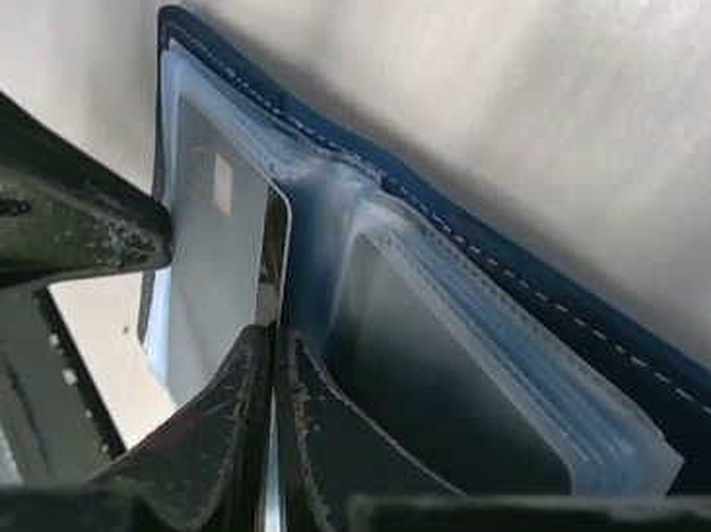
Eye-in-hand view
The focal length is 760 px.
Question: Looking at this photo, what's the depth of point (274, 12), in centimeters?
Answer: Approximately 15.1 centimeters

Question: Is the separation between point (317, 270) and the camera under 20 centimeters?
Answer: Yes

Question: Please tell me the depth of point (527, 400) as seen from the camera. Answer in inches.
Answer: Approximately 4.0 inches

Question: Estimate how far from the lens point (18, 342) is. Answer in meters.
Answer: Approximately 0.342 meters

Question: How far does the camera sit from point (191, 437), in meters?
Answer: Approximately 0.089 meters

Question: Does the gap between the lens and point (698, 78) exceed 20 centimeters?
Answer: No

